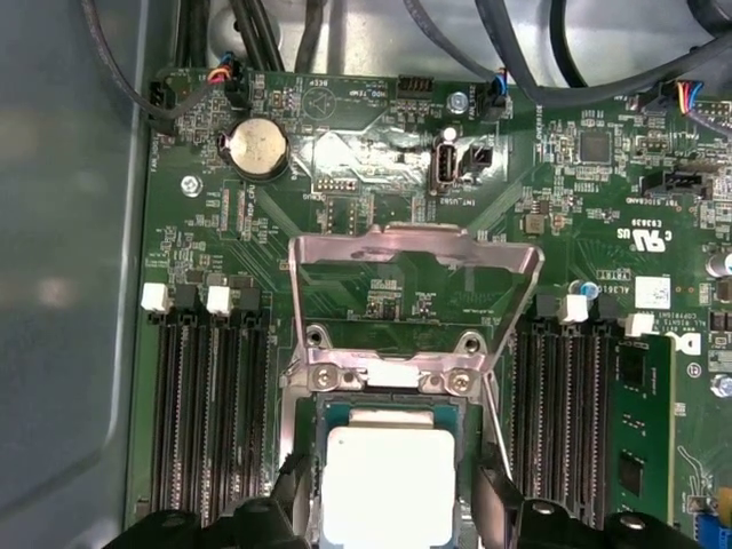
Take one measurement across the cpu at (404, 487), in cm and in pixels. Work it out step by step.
Actual size ≈ 4.5 cm
Endpoints: (320, 487), (454, 487)
Size in pixels = 454 − 320 = 134 px
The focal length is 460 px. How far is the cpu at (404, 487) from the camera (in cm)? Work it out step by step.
Distance from the camera = focal length × actual size ÷ size in pixels = 460 × 4.5 ÷ 134 = 15.4 cm
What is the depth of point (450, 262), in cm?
16.4
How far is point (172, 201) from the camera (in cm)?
16.1
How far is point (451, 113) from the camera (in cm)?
16.6
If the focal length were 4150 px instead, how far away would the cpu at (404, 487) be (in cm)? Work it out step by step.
Distance from the camera = focal length × actual size ÷ size in pixels = 4150 × 4.5 ÷ 134 = 139.4 cm
